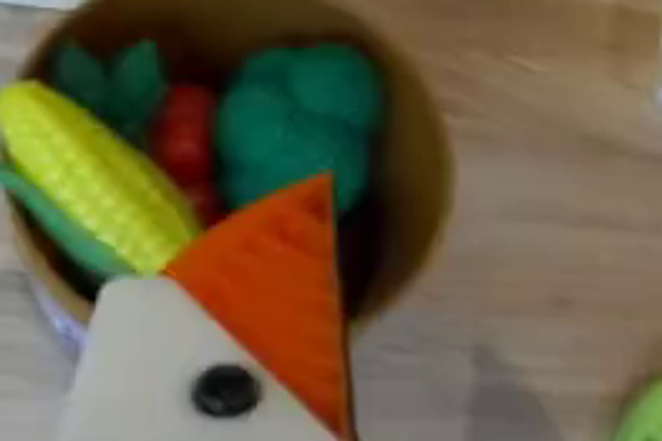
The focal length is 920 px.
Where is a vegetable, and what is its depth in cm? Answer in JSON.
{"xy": [84, 177], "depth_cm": 24.8}
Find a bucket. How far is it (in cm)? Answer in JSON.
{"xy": [225, 137], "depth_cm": 29.8}
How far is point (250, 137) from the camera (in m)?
0.293
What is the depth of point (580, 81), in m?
0.458
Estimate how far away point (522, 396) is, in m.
0.374
